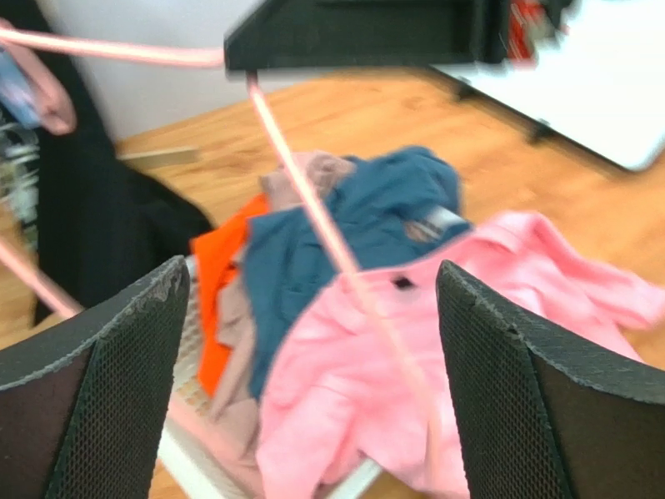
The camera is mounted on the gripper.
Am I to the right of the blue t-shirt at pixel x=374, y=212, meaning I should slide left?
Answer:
nope
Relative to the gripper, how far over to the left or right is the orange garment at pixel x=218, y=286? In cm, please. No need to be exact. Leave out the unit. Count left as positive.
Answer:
10
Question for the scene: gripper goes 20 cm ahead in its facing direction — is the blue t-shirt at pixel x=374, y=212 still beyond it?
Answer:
yep
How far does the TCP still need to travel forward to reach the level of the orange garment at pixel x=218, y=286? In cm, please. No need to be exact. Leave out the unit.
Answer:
20
